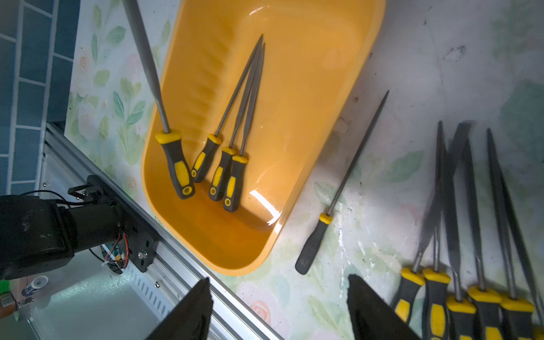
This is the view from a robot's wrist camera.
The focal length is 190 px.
- fingertip centering move for the shallow yellow-orange plastic storage box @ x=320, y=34: right 2 inches, then up 5 inches
- the shallow yellow-orange plastic storage box depth (from camera): 7 inches
